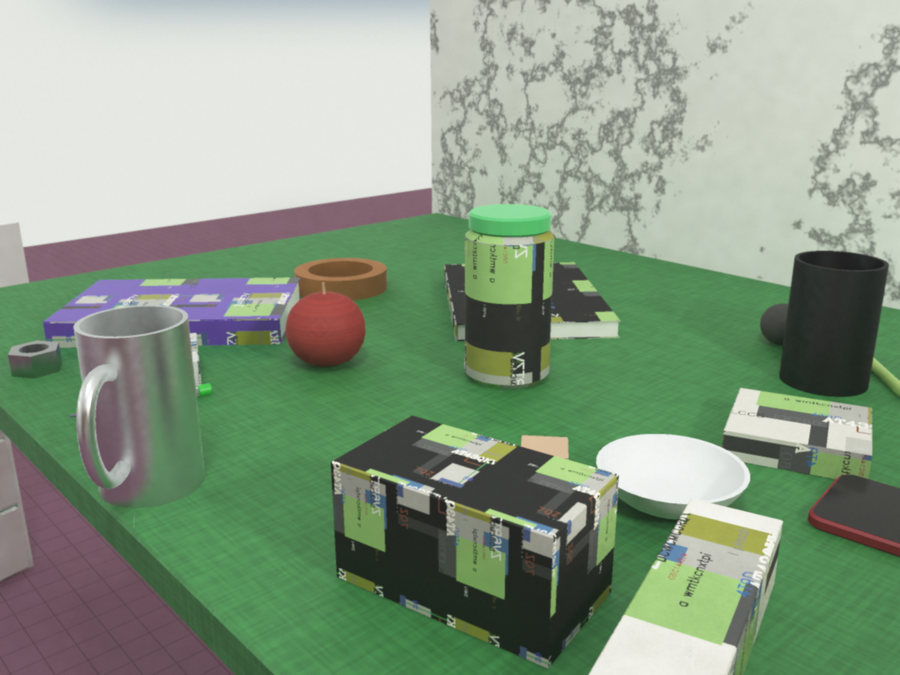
lens-to-box located at [800, 434] distance (cm)	58.2
viewer distance to the nut located at [34, 359] (cm)	74.2
the spot at [40, 571] / the nut located at [34, 359] distance (cm)	125.2
